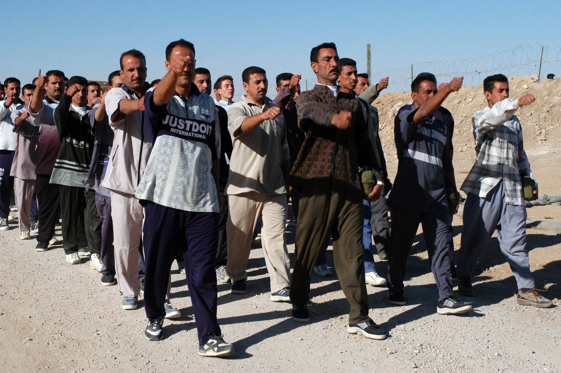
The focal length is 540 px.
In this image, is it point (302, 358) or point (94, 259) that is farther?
point (94, 259)

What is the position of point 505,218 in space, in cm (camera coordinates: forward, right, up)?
(525, 219, -31)

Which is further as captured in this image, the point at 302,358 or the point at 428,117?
the point at 428,117

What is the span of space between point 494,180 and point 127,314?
368 cm

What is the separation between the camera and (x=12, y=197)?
38.1 ft

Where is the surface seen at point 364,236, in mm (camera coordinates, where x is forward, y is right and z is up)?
(5949, 925, -546)

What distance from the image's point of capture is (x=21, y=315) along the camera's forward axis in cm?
486

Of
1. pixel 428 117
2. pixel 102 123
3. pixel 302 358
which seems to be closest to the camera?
pixel 302 358

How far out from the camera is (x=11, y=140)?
355 inches

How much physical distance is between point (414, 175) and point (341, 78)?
1.22 meters

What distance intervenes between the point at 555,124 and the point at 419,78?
56.6 feet

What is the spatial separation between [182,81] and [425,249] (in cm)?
464

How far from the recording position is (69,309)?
5.02 metres

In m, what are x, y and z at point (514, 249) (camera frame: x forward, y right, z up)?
(5.16, 2.24, -0.60)

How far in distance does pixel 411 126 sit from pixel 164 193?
87.5 inches

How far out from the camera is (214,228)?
4.01 meters

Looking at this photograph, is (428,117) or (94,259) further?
(94,259)

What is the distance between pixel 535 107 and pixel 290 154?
59.9 feet

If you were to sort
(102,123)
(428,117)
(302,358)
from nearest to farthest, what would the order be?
(302,358), (428,117), (102,123)

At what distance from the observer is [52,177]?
22.0 ft

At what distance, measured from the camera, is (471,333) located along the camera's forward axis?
171 inches

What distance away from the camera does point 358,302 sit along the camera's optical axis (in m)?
4.25

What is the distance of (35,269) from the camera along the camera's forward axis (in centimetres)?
646
